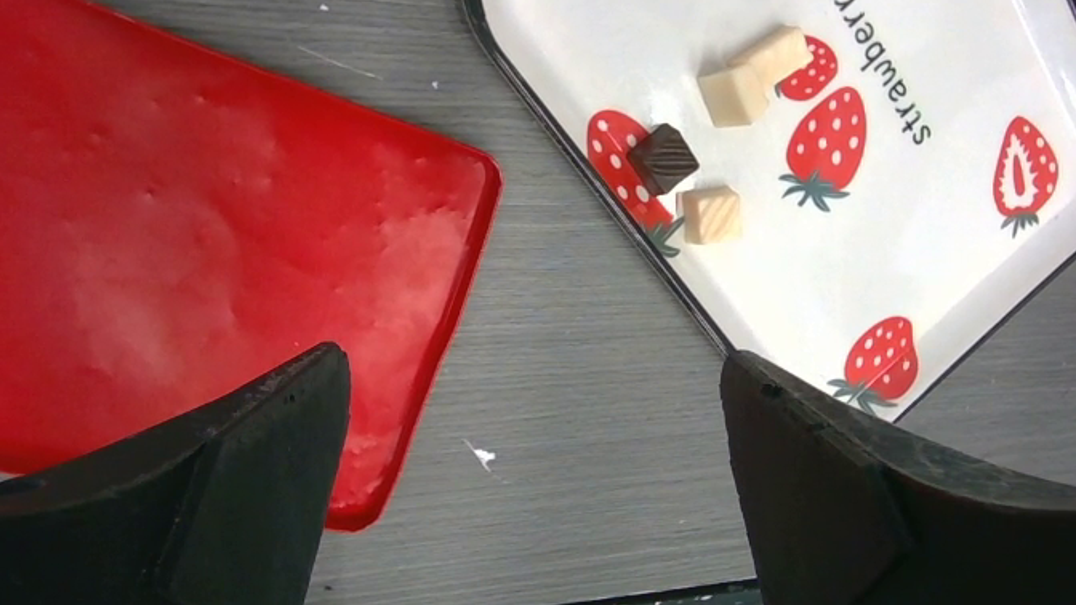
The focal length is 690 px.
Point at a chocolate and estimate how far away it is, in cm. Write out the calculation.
Location: (665, 160)
Endpoints: (640, 176), (685, 142)
Span in the image = √((685 − 640)² + (176 − 142)²) = 56 px
Real span ≈ 2.7 cm
Distance = focal length × real span / span in the image = 690 × 2.7 / 56 = 33.3 cm
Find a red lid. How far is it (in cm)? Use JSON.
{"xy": [156, 216], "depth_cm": 29.7}
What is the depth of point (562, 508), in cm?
38.5
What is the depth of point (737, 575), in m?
0.428
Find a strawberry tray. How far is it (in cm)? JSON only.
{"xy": [927, 172], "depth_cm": 38.5}
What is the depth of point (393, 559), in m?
0.367
